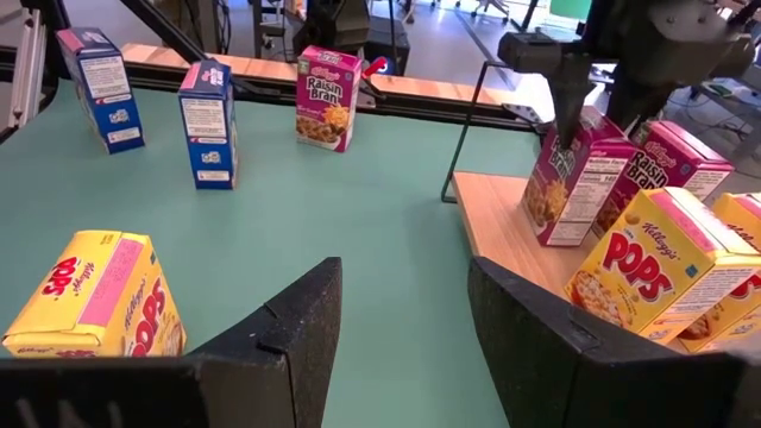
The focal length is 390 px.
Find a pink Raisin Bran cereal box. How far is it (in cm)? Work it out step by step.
Position in the image: (328, 69)
Edge pixels: (318, 145), (331, 51)
Size in the image = √((331 - 318)² + (145 - 51)²) = 95 px
Real size ≈ 12.6 cm
Distance = focal length × real size / size in the image = 390 × 12.6 / 95 = 51.7 cm
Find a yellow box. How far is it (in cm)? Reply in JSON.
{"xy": [670, 260], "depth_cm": 25.6}
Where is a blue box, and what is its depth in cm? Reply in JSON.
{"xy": [93, 60], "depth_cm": 40.2}
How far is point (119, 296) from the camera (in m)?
0.20
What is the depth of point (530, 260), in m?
0.38
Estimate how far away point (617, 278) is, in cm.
29.7
